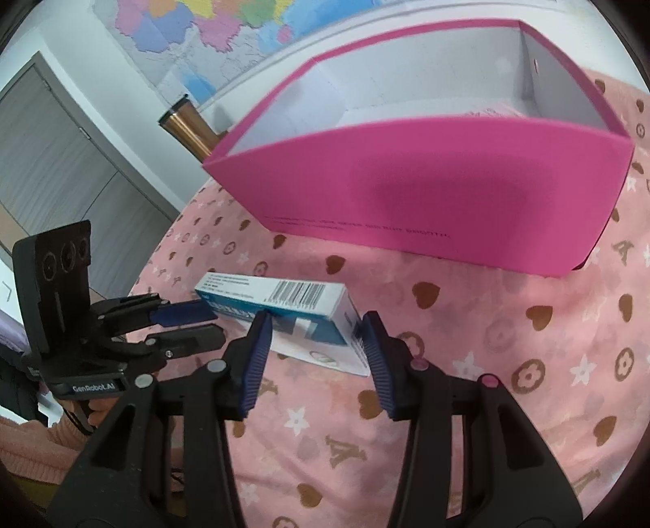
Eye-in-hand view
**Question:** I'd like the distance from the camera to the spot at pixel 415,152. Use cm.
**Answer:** Looks like 9.2 cm.

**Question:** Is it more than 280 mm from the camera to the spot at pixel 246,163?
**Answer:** No.

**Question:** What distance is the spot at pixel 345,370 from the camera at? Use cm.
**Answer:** Roughly 13.9 cm.

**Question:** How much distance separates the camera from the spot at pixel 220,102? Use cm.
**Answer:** About 48.5 cm.

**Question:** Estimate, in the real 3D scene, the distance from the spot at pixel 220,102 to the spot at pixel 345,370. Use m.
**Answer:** Around 0.605 m.

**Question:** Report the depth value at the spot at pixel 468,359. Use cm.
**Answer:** It's about 11.0 cm away.

